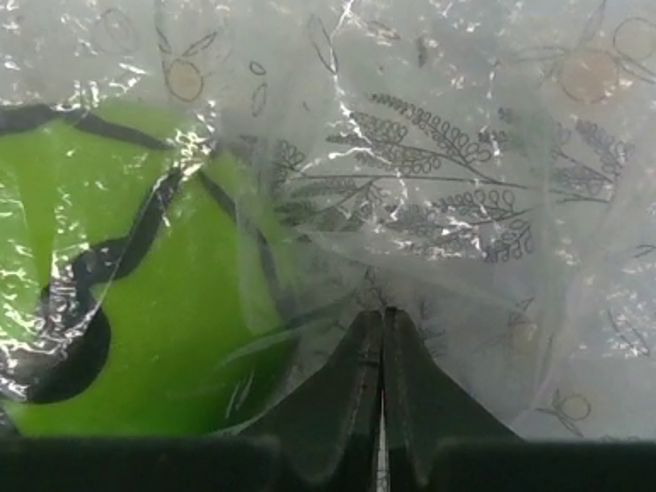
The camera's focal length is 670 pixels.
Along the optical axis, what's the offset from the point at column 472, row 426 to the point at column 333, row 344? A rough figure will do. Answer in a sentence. That's about 8 cm.
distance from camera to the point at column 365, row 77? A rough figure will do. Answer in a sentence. It's 14 cm away.
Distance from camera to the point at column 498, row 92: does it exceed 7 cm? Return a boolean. True
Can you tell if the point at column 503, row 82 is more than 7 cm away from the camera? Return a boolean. True
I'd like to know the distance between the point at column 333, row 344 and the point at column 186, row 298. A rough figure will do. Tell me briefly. Best guess: 6 cm.
